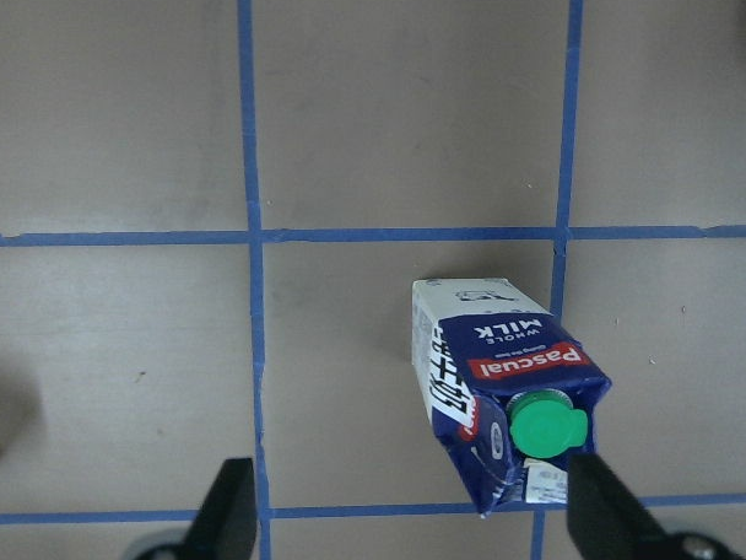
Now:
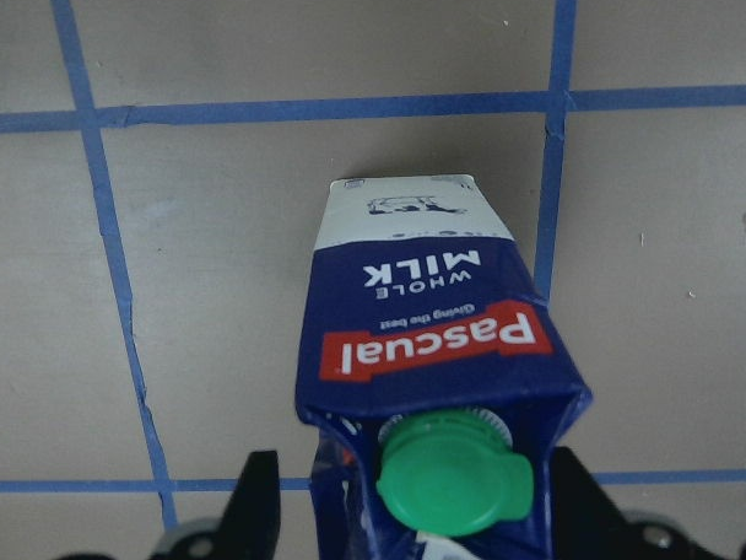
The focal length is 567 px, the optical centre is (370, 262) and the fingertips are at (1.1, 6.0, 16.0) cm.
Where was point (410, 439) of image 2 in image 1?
[525, 405]
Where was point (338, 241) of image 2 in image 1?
[452, 314]
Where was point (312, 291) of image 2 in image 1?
[451, 341]
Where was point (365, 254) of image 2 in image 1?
[472, 321]
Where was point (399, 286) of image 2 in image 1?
[499, 337]
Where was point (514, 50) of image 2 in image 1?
[534, 202]
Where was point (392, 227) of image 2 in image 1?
[480, 308]
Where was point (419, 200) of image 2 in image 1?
[487, 293]
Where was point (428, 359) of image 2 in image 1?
[528, 369]
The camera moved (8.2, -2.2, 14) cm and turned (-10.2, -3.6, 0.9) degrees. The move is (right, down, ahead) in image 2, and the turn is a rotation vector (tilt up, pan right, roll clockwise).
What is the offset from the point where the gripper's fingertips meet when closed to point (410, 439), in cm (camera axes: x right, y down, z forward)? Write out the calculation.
In image 1: (525, 405)
Lens distortion: small
Without the rotation = (525, 405) rotated by (10.2, 3.6, -0.9) degrees = (561, 300)
Shift in x = 561 - 410 = 151 px
Pixels from centre = 561 - 370 = 191 px
Depth = (focal length * move right - pixels from centre * move ahead) / shift = (567 * 8.2 - 191 * 14) / 151 = (4649.4 - 2674) / 151 = 1975.4 / 151 = 13.1 cm
Right of the camera = (x - centre x) * depth / focal length = (410 - 370) * 13.1 / 567 = 0.9 cm
Down from the camera = (y - centre y) * depth / focal length = (439 - 262) * 13.1 / 567 = 4.1 cm
Offset = (right, down, depth) - fingertips = (0.9, 4.1, 13.1) - (1.1, 6.0, 16.0) = (-0.2, -1.9, -2.9) cm
Between the fingers? no
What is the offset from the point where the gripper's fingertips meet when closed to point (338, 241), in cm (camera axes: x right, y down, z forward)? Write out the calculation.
In image 1: (452, 314)
Lens distortion: small
Without the rotation = (452, 314) rotated by (10.2, 3.6, -0.9) degrees = (489, 211)
Shift in x = 489 - 338 = 151 px
Pixels from centre = 489 - 370 = 119 px
Depth = (focal length * move right - pixels from centre * move ahead) / shift = (567 * 8.2 - 119 * 14) / 151 = (4649.4 - 1666) / 151 = 2983.4 / 151 = 19.8 cm
Right of the camera = (x - centre x) * depth / focal length = (338 - 370) * 19.8 / 567 = -1.1 cm
Down from the camera = (y - centre y) * depth / focal length = (241 - 262) * 19.8 / 567 = -0.7 cm
Offset = (right, down, depth) - fingertips = (-1.1, -0.7, 19.8) - (1.1, 6.0, 16.0) = (-2.2, -6.7, 3.8) cm
Between the fingers? no
